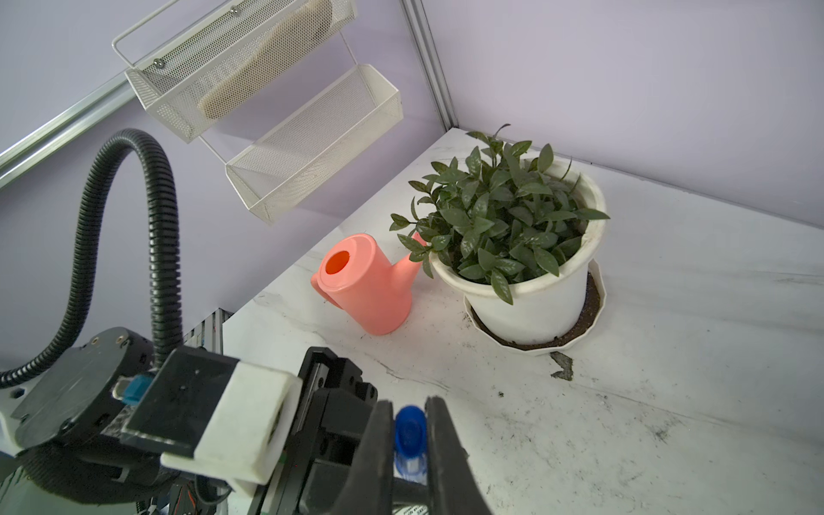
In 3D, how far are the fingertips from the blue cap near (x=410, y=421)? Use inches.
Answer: 0.4 inches
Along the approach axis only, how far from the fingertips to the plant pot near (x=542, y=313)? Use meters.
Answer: 0.160 meters
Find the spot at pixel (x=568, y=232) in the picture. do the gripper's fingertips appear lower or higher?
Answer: lower
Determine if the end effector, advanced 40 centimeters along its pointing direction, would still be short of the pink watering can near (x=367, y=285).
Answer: nope
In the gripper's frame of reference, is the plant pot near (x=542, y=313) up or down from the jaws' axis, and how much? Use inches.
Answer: down 3.6 inches
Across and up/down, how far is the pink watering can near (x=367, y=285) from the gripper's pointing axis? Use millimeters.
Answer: left 47 millimeters, then down 119 millimeters
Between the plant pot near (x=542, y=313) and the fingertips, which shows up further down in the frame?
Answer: the fingertips
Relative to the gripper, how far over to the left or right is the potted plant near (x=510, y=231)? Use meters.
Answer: right 0.093 meters
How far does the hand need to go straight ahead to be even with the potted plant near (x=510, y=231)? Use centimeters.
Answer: 17.0 centimeters
